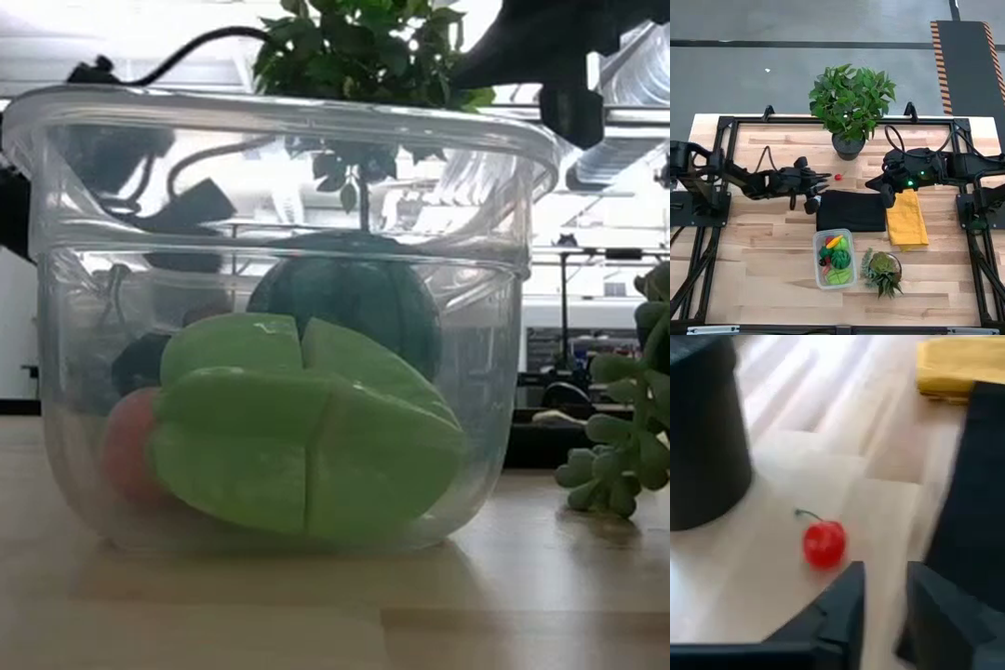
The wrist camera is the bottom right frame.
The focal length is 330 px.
Q: How far would my fingertips travel in a straight line to get to the cherry at pixel (825, 543) in cm?
A: About 6.3 cm
